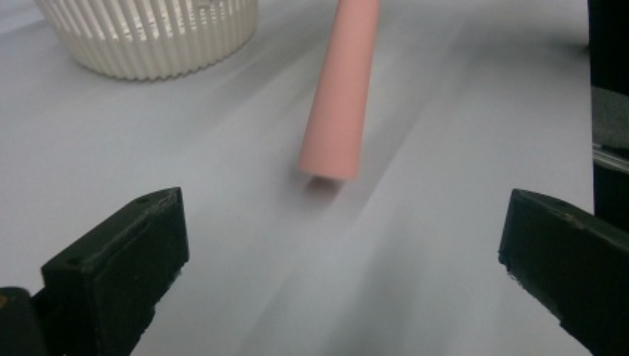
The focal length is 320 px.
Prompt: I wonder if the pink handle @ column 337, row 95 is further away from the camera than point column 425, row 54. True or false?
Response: False

